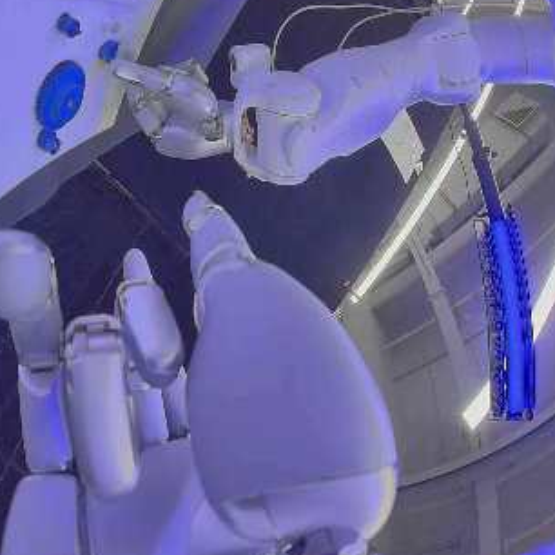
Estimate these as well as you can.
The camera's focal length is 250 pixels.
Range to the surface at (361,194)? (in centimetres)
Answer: 113.3 cm
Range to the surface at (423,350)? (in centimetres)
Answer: 259.1 cm
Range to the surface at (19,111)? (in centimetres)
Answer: 10.7 cm
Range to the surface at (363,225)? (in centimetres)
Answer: 117.6 cm
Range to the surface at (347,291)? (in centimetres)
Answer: 122.7 cm
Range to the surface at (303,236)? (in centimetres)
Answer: 111.0 cm
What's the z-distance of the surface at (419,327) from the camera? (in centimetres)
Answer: 257.0 cm
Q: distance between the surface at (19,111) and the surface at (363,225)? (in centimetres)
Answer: 124.1 cm
